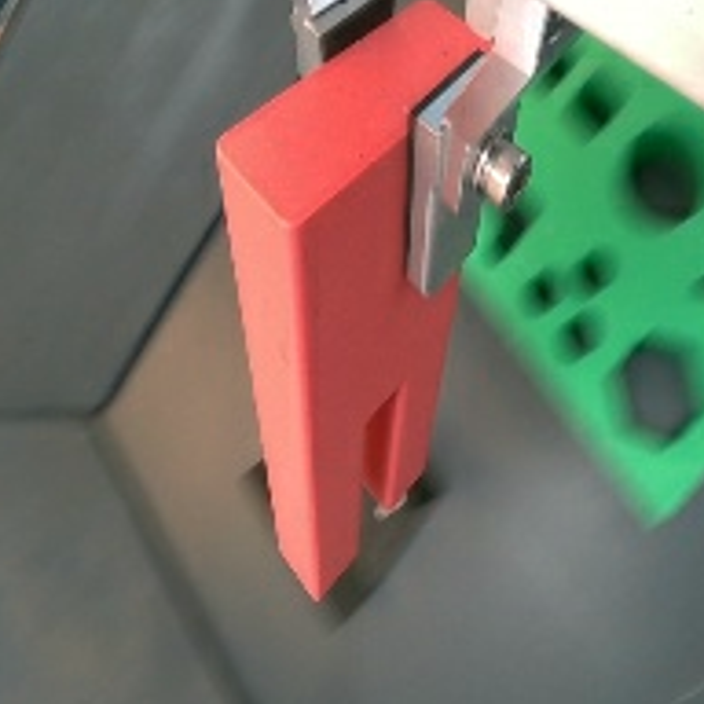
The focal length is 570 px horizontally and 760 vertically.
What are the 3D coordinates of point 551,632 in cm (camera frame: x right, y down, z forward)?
(14.1, 14.9, 40.4)

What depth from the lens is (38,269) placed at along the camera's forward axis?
54.0 centimetres

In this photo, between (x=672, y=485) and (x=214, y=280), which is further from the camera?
(x=214, y=280)

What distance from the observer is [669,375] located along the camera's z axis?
381mm

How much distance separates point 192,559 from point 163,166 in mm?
273

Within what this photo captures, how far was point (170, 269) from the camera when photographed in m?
0.555

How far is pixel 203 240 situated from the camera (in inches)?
21.93

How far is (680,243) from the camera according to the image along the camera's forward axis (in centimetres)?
34.3

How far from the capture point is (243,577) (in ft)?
1.677

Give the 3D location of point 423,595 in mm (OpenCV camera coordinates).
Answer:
(55, 141, 444)

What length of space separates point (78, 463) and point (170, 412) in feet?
0.337

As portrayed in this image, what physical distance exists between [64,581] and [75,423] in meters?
0.125

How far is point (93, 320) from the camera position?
1.842ft

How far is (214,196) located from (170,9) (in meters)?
0.126

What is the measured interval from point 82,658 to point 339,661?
21.8cm

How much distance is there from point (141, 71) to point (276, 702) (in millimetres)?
424

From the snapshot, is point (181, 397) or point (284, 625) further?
point (181, 397)

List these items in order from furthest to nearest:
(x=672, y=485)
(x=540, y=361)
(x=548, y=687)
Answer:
1. (x=548, y=687)
2. (x=540, y=361)
3. (x=672, y=485)

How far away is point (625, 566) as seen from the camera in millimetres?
388

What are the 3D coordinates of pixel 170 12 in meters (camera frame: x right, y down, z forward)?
(-0.157, -0.220, 0.488)

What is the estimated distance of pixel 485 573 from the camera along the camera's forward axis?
0.426 meters

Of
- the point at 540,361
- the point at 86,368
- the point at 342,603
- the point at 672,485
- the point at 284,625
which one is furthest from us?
the point at 86,368

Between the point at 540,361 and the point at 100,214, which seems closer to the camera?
the point at 540,361
